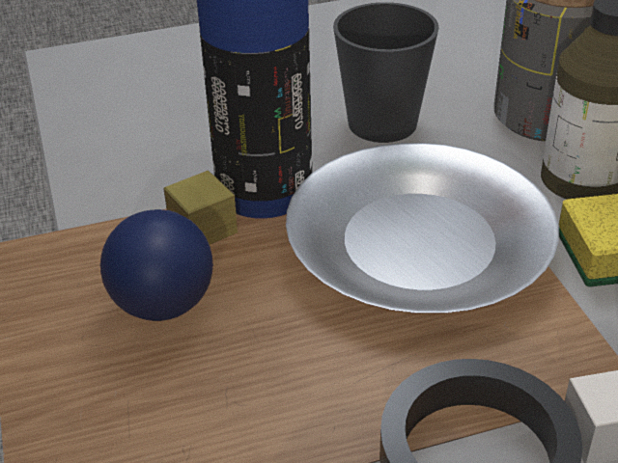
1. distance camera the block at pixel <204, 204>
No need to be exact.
I'd say 24 inches.
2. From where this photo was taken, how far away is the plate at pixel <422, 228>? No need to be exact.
It's roughly 25 inches from the lens.
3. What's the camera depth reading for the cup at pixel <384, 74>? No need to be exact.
Roughly 27 inches.
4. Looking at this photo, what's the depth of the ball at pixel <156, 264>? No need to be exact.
About 21 inches from the camera.
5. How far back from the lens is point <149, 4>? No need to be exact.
Somewhere near 101 inches.
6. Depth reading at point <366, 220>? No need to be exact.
Maybe 26 inches.
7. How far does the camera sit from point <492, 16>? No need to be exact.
Maybe 35 inches.
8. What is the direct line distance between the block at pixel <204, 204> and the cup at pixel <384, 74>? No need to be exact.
That's roughly 7 inches.
